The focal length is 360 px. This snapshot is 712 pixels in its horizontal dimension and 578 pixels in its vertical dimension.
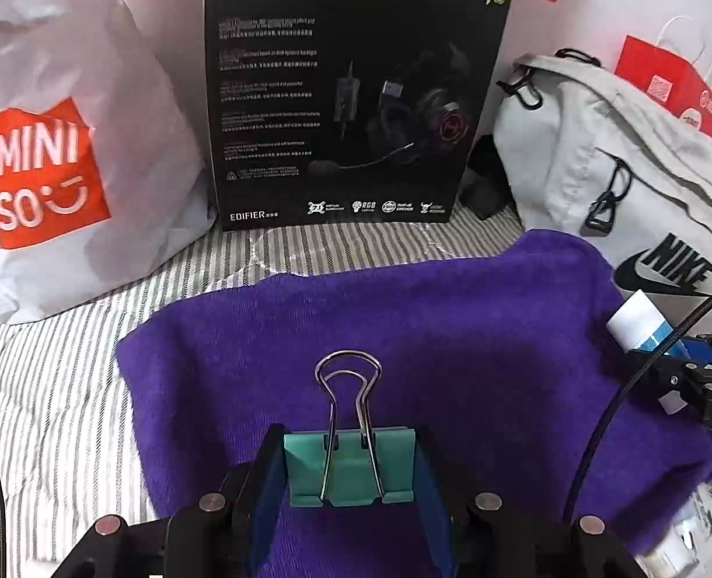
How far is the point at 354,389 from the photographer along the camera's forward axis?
191mm

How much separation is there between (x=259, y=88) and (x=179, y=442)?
0.720 ft

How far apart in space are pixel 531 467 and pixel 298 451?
0.142m

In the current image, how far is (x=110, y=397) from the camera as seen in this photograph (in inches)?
6.85

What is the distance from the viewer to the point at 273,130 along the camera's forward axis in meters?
0.238

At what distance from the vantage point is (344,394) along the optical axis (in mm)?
188

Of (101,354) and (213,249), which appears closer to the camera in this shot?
(101,354)

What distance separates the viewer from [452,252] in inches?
12.05

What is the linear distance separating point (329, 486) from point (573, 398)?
18.5 cm

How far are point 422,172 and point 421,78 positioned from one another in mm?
85

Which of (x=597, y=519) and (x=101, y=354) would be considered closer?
(x=597, y=519)

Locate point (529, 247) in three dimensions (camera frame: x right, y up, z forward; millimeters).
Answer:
(142, 38, 270)

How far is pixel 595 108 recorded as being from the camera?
21.7 centimetres

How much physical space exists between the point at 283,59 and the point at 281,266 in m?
0.154

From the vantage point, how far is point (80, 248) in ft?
0.573

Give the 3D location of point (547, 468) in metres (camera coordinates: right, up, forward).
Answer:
(0.111, -0.098, 0.165)

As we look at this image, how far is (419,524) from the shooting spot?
0.462ft

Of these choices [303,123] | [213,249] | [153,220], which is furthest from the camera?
[213,249]

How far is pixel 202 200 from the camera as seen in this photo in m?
0.263

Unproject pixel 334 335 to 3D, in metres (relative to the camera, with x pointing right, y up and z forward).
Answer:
(-0.013, -0.027, 0.210)

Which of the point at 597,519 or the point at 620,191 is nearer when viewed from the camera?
the point at 597,519

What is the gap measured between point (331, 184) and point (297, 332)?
13.6 cm

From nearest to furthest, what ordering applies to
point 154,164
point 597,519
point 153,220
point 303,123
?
point 597,519 → point 154,164 → point 153,220 → point 303,123
